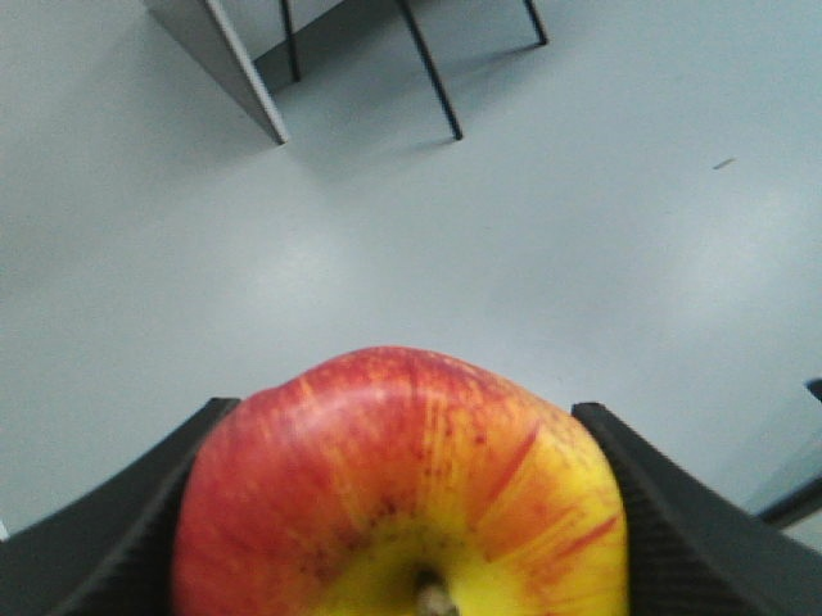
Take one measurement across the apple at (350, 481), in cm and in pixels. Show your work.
Physical size: about 6.8 cm
Edges: (188, 481), (614, 481)
Size in the image = 614 - 188 = 426 px
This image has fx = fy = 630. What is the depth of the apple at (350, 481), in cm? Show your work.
Depth = focal length * physical size / size in the image = 630 * 6.8 / 426 = 10.1 cm
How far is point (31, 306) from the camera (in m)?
1.461
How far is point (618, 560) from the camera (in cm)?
9.6
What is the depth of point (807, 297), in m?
1.138
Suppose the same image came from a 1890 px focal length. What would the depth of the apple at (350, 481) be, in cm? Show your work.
Depth = focal length * physical size / size in the image = 1890 * 6.8 / 426 = 30.2 cm
